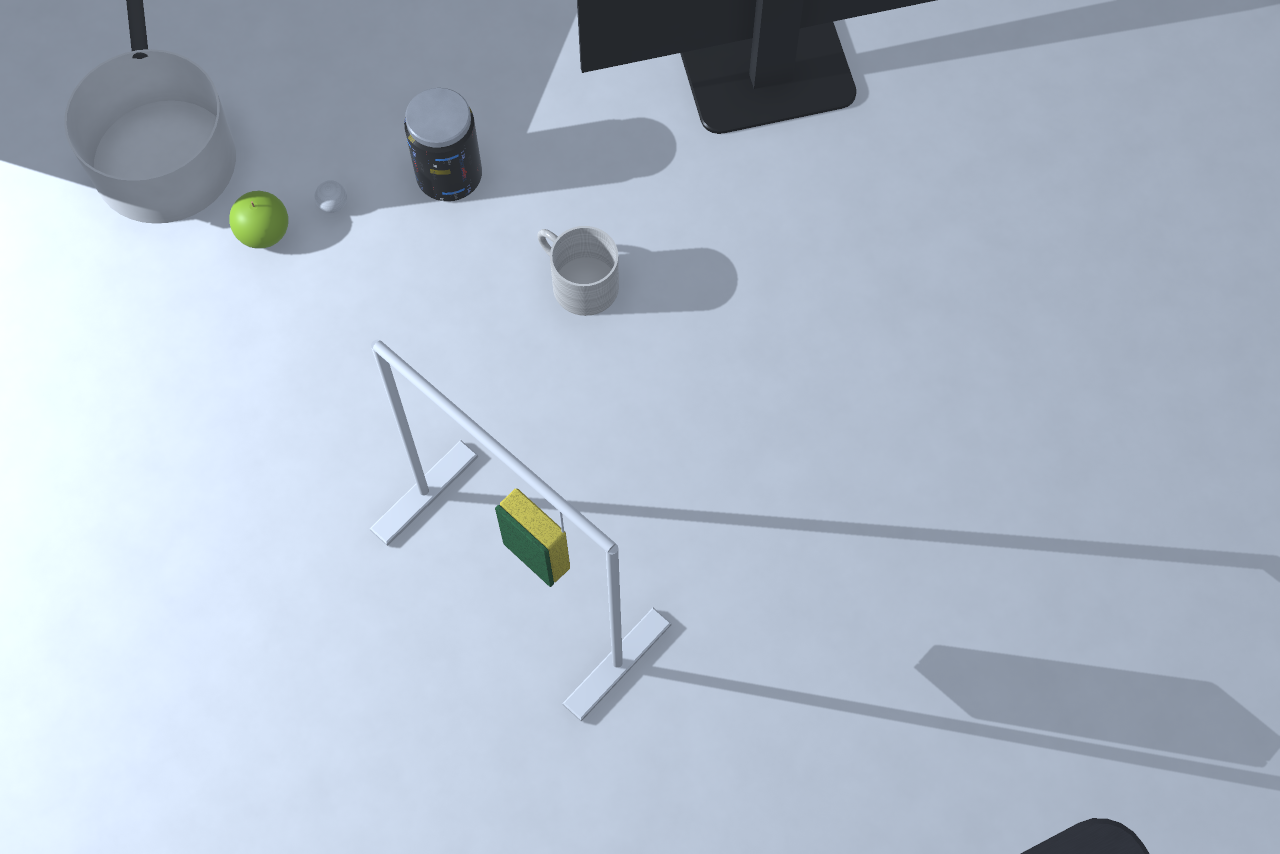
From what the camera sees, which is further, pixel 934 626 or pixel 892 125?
pixel 892 125

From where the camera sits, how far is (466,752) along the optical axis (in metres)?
2.057

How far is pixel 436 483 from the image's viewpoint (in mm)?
2176

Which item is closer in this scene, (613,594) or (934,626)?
(613,594)

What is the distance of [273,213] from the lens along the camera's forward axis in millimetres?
2269

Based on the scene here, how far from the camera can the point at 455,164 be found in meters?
2.262

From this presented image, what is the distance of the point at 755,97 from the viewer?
2.399m

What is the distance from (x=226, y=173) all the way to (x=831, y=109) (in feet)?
2.698

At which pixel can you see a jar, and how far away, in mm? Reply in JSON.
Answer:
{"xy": [443, 144], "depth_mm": 2218}

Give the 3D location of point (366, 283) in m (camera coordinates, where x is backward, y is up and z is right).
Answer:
(-2.299, 0.188, -0.359)

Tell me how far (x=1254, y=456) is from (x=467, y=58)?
1176 mm

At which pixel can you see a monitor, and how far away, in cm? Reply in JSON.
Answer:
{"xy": [734, 52], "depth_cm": 242.8}

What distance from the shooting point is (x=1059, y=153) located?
2375 mm

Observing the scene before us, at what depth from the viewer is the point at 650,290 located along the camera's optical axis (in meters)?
2.295

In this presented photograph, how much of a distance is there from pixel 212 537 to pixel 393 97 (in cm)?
66.8

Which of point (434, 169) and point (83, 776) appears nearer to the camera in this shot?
point (83, 776)

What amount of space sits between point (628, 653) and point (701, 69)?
2.744ft

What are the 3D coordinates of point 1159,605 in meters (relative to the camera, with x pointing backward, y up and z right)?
(-2.126, -0.217, 0.631)

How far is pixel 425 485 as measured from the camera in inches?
84.49
